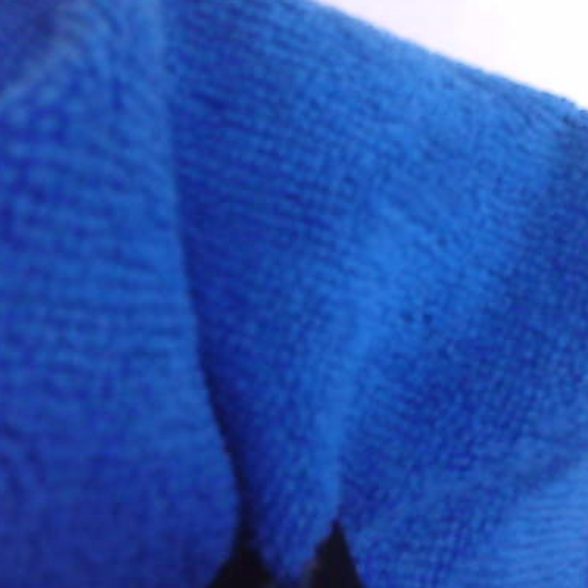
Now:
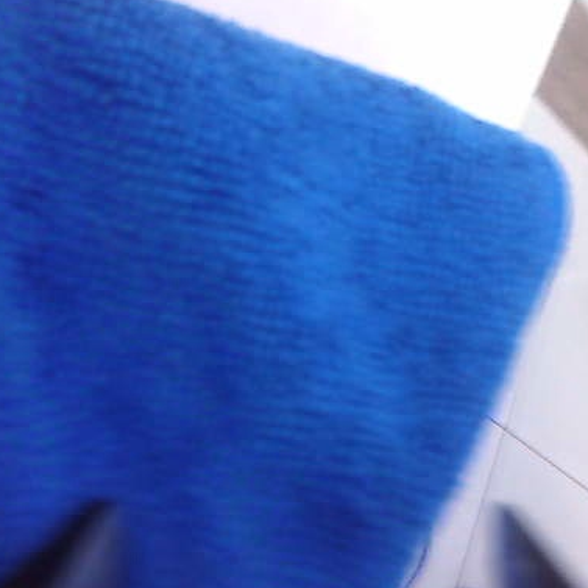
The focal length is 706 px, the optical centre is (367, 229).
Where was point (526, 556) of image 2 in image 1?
on the gripper
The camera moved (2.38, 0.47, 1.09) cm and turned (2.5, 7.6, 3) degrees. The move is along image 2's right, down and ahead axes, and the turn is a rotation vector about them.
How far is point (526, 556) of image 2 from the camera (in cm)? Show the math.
Same point in image 1: it moves with the camera, so can't triangulate
Depth by eye ≈ 8.4 cm
